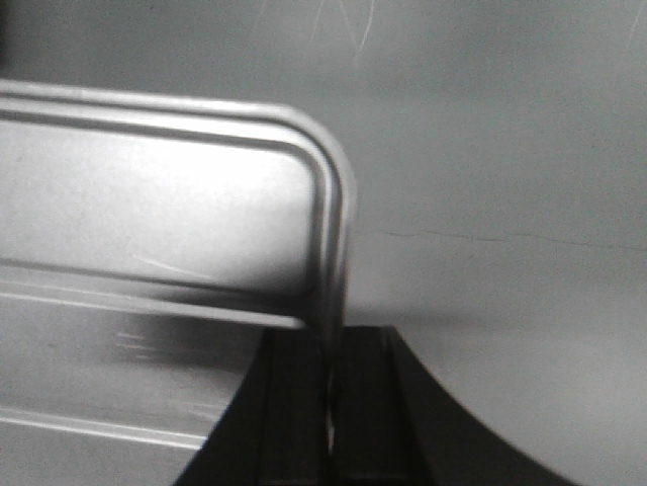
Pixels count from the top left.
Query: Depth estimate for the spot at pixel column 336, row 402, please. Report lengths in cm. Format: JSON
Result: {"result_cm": 9.3}
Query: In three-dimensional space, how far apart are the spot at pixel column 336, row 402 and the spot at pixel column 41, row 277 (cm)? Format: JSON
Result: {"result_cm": 8.5}
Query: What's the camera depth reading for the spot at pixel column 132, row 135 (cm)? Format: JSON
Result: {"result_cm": 12.2}
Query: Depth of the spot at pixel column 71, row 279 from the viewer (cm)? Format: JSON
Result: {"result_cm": 12.7}
